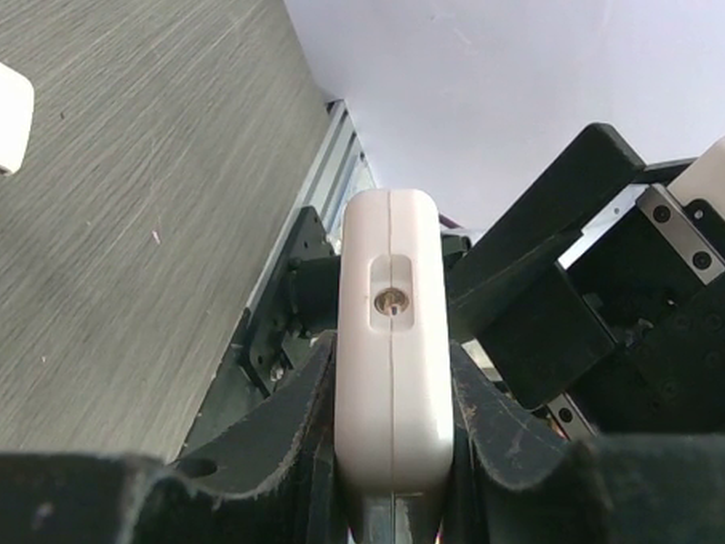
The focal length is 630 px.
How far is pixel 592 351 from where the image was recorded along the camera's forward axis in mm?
209

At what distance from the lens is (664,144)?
71.9 centimetres

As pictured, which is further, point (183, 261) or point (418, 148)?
point (418, 148)

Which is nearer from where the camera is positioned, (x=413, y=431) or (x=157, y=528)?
(x=157, y=528)

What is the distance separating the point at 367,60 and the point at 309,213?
228 millimetres

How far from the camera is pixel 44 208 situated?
1.018 ft

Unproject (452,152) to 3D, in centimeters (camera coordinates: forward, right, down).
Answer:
(77.2, 11.1, -14.7)

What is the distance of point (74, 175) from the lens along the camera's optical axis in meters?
0.332

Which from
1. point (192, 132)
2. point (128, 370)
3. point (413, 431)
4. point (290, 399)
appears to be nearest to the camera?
point (413, 431)

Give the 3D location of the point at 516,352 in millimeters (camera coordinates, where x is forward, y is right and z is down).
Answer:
(228, 57, 30)

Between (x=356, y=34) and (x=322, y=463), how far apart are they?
66.3cm

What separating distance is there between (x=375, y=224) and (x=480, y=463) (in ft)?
0.143

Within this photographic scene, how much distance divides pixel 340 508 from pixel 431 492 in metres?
0.016

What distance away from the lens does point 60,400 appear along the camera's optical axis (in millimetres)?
302

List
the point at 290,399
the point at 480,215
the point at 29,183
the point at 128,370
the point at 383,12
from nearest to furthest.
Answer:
the point at 290,399 → the point at 29,183 → the point at 128,370 → the point at 383,12 → the point at 480,215

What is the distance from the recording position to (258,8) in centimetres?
57.5

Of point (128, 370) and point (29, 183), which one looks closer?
point (29, 183)

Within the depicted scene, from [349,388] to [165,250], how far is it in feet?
1.079

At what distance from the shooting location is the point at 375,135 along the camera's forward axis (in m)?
0.770

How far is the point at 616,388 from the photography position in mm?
204

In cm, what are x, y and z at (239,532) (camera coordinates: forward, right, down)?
(5.2, -1.0, 2.1)

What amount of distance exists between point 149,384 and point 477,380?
0.946 ft

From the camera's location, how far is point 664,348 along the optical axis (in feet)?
0.632
